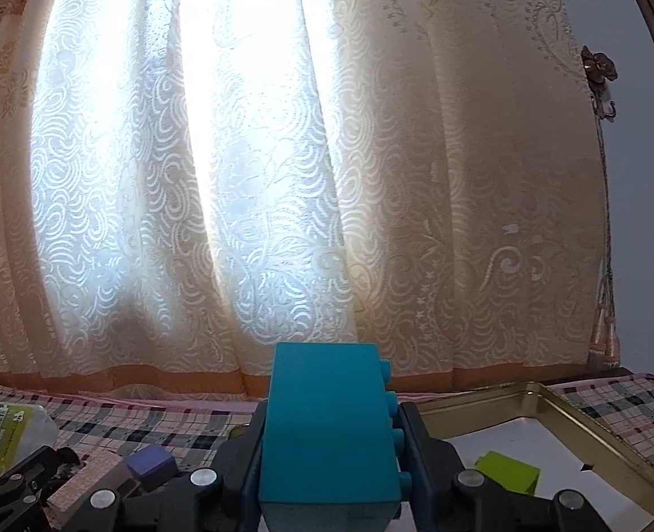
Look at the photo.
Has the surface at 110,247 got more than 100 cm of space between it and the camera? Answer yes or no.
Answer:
no
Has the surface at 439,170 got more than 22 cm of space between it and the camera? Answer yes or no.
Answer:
yes
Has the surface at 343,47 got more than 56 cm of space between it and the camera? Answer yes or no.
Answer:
no
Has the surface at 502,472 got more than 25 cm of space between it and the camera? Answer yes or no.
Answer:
no
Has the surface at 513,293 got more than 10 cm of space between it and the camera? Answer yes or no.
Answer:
yes
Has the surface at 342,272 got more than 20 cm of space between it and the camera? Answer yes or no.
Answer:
yes
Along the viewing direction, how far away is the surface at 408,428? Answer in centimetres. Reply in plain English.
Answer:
Measured from the camera, the surface at 408,428 is 10 cm away.
